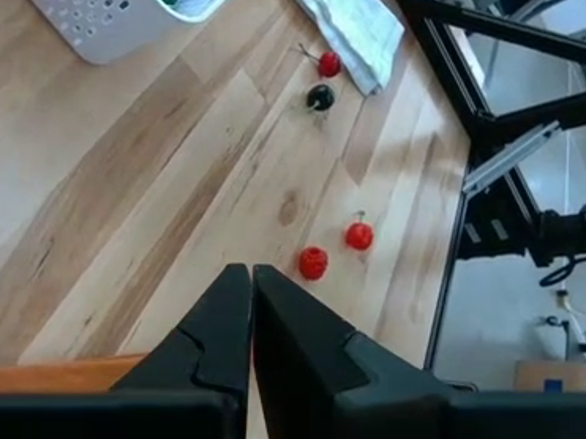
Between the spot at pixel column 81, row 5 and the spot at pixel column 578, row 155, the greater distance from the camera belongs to the spot at pixel column 578, row 155.
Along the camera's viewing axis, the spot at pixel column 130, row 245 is 0.293 m out.
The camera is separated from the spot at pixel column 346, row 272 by 0.474 m.
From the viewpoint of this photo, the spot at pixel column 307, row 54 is 0.486 m away.
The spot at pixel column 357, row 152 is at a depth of 0.529 m.
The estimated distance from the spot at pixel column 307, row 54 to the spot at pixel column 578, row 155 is 5.498 m.
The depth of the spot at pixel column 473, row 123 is 0.782 m.
